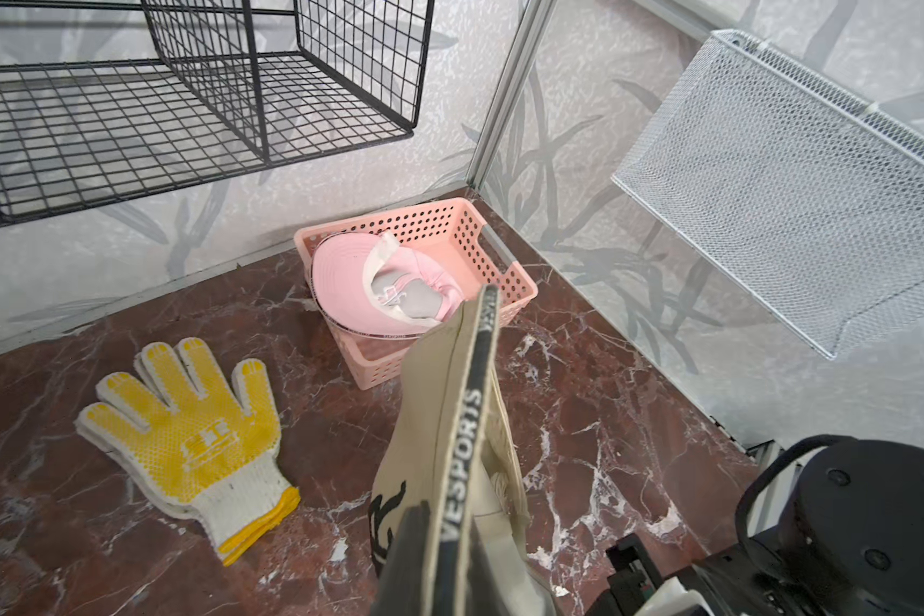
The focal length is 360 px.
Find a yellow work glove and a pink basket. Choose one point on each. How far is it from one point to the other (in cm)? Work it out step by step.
Yellow work glove: at (193, 439), depth ≈ 37.4 cm
Pink basket: at (440, 229), depth ≈ 63.4 cm
Difference across the image ≈ 37.0 cm
Depth difference = 63.4 - 37.4 = 26.0 cm
Straight-line distance = √(difference across the image² + depth difference²) = √(37.0² + 26.0²) = 45.2 cm
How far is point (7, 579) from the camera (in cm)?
29.6
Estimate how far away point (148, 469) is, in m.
0.346
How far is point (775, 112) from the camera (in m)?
0.452
